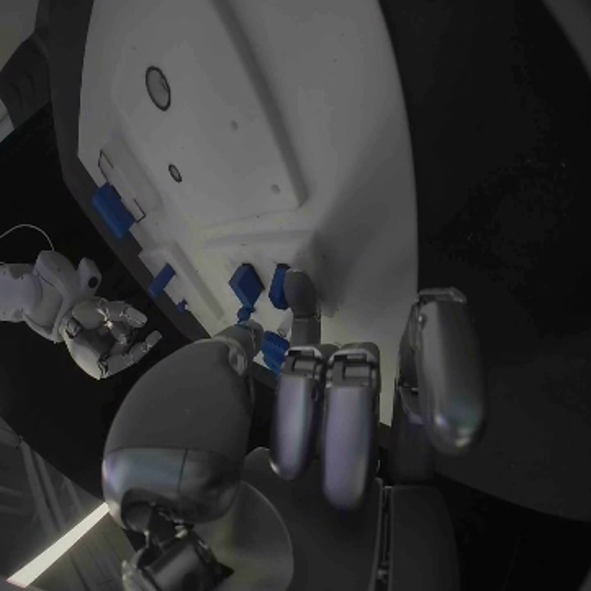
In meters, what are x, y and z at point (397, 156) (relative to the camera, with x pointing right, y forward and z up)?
(0.040, 0.076, 0.043)

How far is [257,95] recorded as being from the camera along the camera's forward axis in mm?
77

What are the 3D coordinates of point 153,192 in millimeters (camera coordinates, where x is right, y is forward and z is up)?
(-128, 172, 80)

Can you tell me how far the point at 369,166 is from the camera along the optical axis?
85 millimetres

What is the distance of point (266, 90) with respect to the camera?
79 mm

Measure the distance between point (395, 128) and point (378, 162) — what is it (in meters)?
0.014

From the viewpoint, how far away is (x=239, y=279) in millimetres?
153

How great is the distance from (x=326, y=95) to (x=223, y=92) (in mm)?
44

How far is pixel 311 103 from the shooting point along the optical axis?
0.079 meters

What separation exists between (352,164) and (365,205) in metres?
0.016

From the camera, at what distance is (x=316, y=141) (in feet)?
0.290

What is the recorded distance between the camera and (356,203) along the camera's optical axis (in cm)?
9.9

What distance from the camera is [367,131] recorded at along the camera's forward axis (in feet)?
0.250

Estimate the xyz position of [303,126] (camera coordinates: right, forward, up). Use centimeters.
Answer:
(0.5, 8.7, 5.8)

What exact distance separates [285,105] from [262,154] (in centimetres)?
2.1

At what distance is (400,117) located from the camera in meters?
0.066
